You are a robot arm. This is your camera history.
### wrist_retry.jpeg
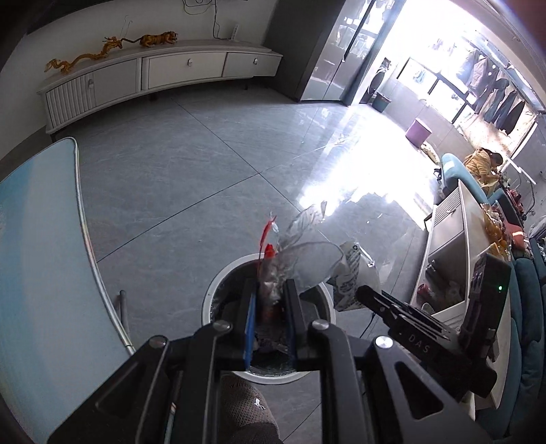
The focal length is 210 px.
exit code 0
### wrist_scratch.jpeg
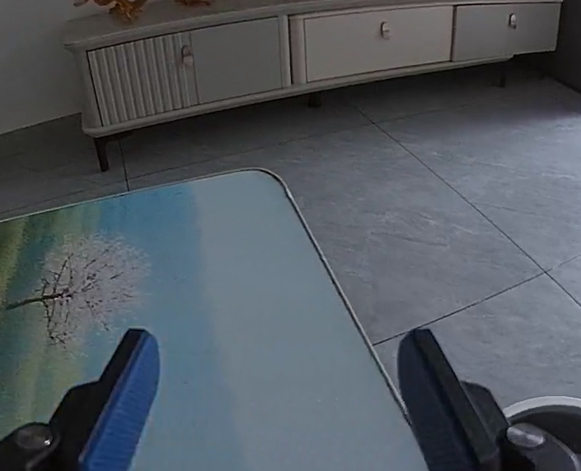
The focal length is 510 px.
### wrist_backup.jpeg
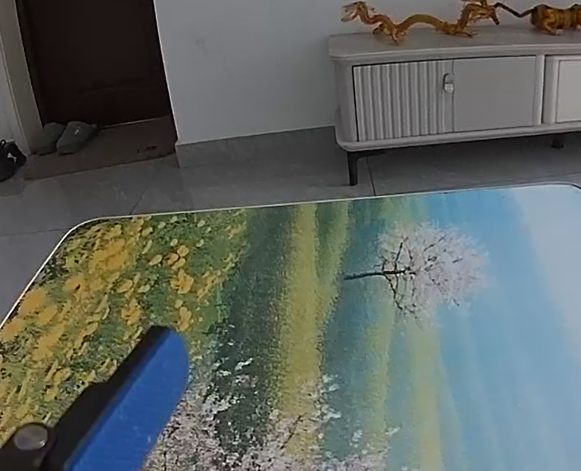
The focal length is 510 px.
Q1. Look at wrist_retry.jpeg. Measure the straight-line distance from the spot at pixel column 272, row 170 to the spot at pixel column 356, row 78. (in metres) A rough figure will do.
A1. 1.98 m

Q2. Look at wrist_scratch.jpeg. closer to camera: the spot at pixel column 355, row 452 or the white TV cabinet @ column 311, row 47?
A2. The spot at pixel column 355, row 452

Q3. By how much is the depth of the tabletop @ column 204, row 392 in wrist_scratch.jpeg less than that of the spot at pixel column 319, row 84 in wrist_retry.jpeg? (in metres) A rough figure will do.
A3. 1.25 m

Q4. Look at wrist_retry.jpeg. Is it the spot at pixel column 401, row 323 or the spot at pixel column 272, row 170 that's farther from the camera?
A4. The spot at pixel column 272, row 170

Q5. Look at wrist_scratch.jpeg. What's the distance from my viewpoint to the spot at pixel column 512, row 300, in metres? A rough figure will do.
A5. 0.96 m

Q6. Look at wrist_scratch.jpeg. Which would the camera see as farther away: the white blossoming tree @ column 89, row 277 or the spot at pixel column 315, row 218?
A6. The spot at pixel column 315, row 218

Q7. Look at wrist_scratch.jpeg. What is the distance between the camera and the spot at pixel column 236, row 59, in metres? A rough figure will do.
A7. 1.39 m

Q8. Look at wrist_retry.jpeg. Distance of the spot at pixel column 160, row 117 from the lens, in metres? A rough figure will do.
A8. 0.98 m

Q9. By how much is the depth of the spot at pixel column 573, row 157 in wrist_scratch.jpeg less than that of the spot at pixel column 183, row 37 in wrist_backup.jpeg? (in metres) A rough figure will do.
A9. 0.22 m

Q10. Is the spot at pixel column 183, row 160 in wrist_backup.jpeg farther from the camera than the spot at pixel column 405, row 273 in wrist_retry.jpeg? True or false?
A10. True

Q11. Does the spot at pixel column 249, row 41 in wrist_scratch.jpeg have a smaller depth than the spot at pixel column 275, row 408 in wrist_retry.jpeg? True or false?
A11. False

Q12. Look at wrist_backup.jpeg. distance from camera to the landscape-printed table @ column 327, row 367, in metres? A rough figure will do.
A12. 0.34 m

